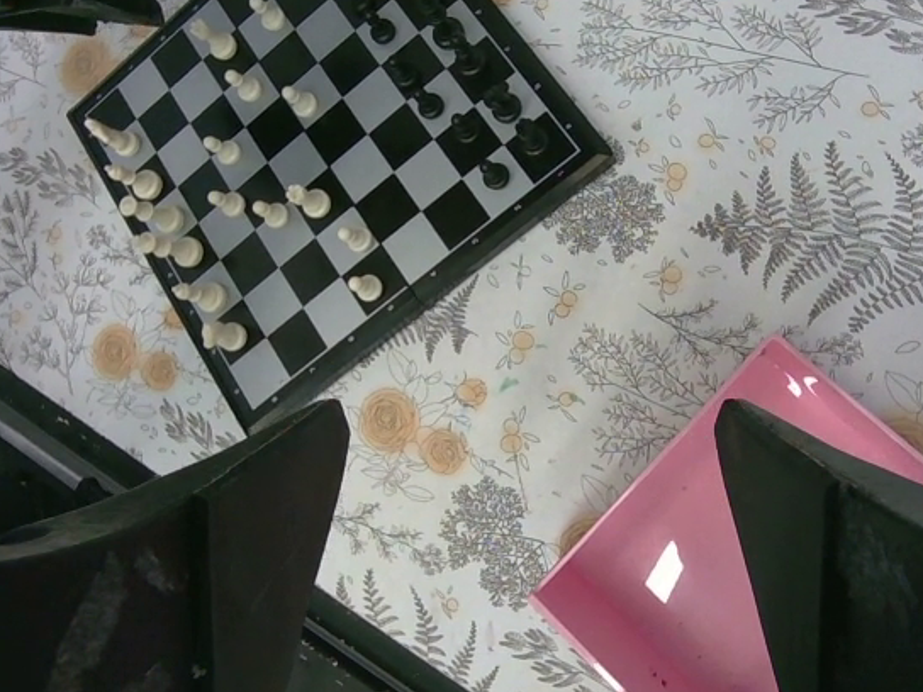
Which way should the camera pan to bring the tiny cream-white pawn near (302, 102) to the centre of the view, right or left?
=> Left
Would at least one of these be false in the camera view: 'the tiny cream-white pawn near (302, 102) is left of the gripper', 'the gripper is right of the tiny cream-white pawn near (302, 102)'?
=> No
